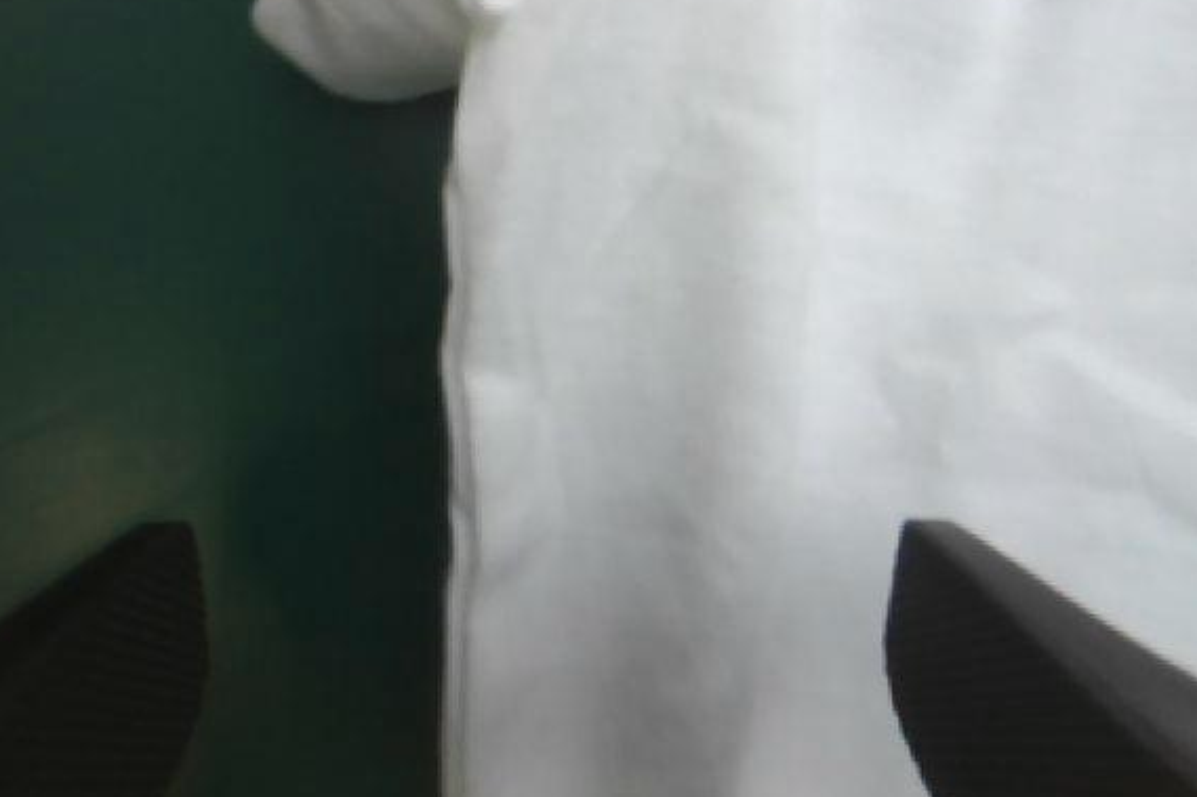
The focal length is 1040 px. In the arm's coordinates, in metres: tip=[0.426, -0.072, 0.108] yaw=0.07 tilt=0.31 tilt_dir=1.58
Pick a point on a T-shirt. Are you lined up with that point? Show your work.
T-shirt: pixel (834, 213)
Going straight down, the gripper lands at: (554, 575)
Offset right in the image ≈ 0.039 m
Offset up in the image ≈ 0.043 m
Image right, in the arm's axes = (cos(yaw), sin(yaw)) = (cos(0.07), sin(0.07)) = (0.998, 0.070)
Image up, in the arm's axes = (-sin(yaw), cos(yaw)) = (-0.070, 0.998)
Move = offset right * image right + offset up * image up = 0.039 * (0.998, 0.070) + 0.043 * (-0.070, 0.998) = (0.036, 0.046) m
Target = tip + move = (0.426, -0.072) + (0.036, 0.046) = (0.462, -0.026) m
Distance to move = sqrt(0.036^2 + 0.046^2) = 0.058 m
Lined up (within 0.02 m)? 0.058 >= 0.02, so no
